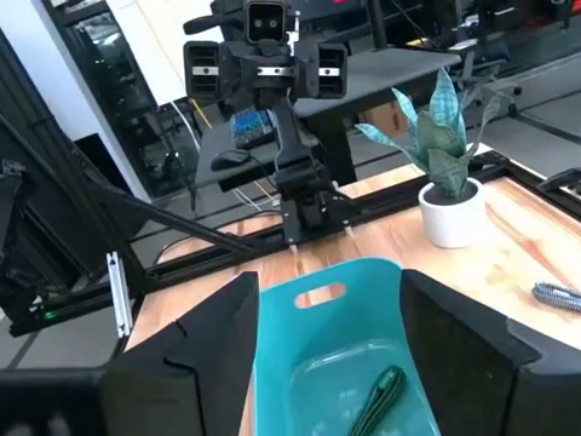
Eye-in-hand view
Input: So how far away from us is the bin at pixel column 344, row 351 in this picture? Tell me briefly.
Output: 482 mm from the camera.
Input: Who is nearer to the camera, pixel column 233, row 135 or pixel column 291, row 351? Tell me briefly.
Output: Pixel column 291, row 351, by the look of it.
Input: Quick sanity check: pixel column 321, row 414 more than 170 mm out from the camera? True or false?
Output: True
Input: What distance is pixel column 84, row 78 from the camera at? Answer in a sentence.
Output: The camera is 3287 mm from pixel column 84, row 78.
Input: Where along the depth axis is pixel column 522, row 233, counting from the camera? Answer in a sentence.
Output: Pixel column 522, row 233 sits about 574 mm away.
